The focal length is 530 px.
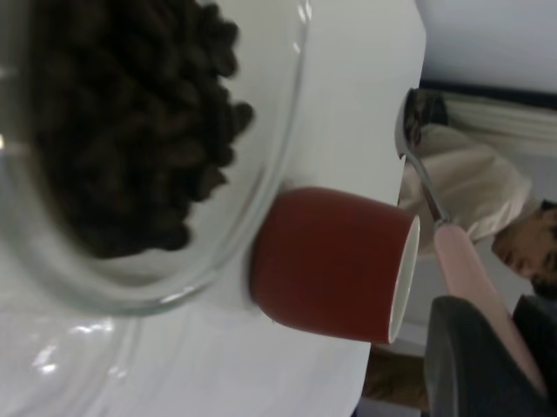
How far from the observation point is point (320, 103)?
40.8 centimetres

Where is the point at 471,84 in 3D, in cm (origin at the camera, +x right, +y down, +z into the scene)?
(36.0, -25.2, 103.5)

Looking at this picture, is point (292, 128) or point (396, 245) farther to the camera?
point (292, 128)

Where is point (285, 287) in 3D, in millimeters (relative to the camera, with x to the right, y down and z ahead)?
(1, 44, 319)

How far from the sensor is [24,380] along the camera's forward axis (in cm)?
17.6

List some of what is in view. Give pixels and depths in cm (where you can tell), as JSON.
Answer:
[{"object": "person", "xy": [522, 234]}, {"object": "pink spoon", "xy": [461, 269]}, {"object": "red cup", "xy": [331, 260], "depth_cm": 30.8}]

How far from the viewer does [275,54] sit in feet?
1.028

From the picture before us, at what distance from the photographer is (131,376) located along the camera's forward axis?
235mm

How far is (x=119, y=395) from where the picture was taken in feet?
0.753

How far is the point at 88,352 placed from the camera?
0.204m

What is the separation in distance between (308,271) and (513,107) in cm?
94.4

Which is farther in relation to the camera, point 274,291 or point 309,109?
point 309,109

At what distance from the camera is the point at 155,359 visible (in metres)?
0.251

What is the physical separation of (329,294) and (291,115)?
0.124 meters

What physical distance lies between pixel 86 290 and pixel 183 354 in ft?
0.308

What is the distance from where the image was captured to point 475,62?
0.908 meters

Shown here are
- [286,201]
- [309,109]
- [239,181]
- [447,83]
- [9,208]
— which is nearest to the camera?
[9,208]

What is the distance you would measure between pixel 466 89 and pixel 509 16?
0.362 metres
